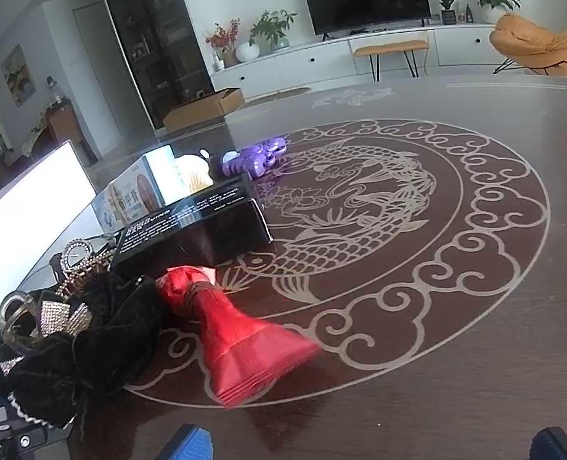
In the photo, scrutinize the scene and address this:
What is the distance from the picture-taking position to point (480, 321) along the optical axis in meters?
0.161

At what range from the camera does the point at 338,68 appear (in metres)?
2.701

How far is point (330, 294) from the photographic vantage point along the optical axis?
21.0 cm

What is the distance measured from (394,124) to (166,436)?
0.372 meters

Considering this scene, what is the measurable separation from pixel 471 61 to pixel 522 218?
9.015 feet

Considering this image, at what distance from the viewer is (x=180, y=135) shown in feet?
2.435

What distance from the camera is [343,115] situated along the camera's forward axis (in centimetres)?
48.4

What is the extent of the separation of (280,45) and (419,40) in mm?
1116

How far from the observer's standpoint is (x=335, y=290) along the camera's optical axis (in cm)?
21.1

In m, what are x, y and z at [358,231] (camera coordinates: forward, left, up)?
(0.252, -0.050, -0.001)

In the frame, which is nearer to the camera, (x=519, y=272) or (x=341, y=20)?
(x=519, y=272)

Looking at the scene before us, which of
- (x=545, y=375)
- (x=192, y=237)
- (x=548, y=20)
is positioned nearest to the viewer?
(x=545, y=375)

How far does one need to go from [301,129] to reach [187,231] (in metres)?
0.272

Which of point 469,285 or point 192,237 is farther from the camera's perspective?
point 192,237

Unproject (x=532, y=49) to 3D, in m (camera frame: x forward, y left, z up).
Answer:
(1.445, -1.122, 0.981)

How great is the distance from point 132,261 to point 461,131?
0.321m

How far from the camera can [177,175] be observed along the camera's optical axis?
0.312 meters

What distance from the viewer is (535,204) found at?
22.0 centimetres

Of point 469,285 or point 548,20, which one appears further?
point 548,20

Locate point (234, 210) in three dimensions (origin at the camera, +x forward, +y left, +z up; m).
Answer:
(0.261, 0.034, 0.014)

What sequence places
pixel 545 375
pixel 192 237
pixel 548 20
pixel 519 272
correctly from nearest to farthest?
pixel 545 375
pixel 519 272
pixel 192 237
pixel 548 20

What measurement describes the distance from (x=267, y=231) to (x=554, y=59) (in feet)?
6.171

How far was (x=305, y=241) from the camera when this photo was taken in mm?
262
